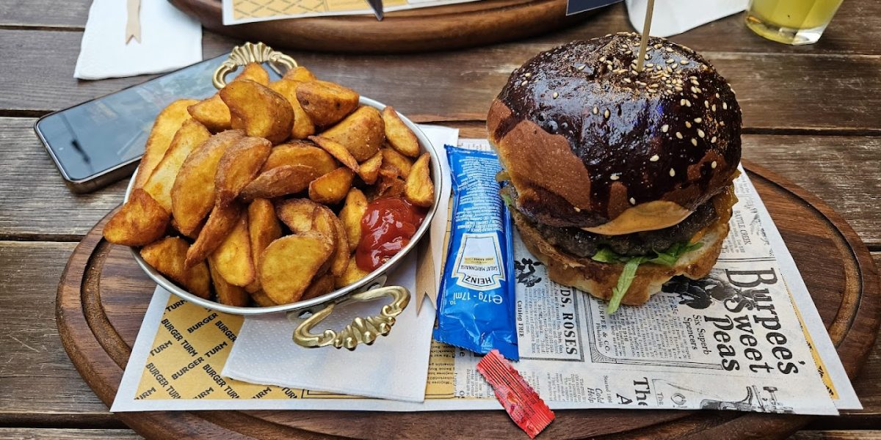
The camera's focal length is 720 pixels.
The bottom bun is how far from the camera?
A) 36.7 cm
B) 18.1 cm
C) 9.0 cm
D) 4.4 cm
Answer: A
The white paper napkin seen at (340,365) is how far from the camera?
A) 34.2 cm
B) 59.9 cm
C) 11.2 cm
D) 19.6 cm
Answer: A
The bowl of potato wedges seen at (274,196) is how far from the camera?
A) 23.2 cm
B) 16.5 cm
C) 32.7 cm
D) 46.2 cm
Answer: C
The metal serving bowl seen at (339,294) is how far from the camera?
A) 139.1 cm
B) 288.8 cm
C) 32.3 cm
D) 67.0 cm
Answer: C
Measure the straight-line distance from the white paper napkin seen at (340,365) to the bottom bun seen at (611,272).
A) 14.4 cm
B) 26.1 cm
Answer: A
In the real world, how wide is the metal serving bowl seen at (339,294)?
A) 14.3 cm
B) 28.5 cm
C) 7.2 cm
D) 3.6 cm
Answer: A
